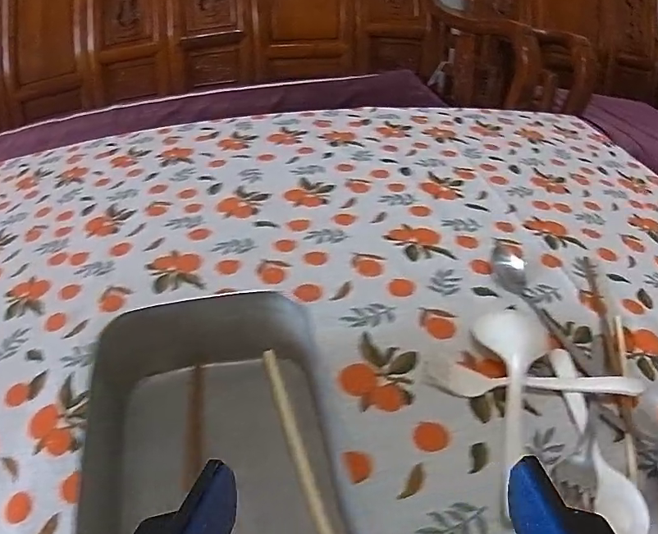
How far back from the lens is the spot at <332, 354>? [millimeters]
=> 326 millimeters
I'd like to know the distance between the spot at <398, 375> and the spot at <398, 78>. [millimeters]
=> 1103 millimeters
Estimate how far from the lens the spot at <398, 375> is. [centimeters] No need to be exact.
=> 31 centimeters
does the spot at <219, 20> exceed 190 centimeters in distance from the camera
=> No
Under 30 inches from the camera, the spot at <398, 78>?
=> No
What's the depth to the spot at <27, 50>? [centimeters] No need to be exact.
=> 113 centimeters
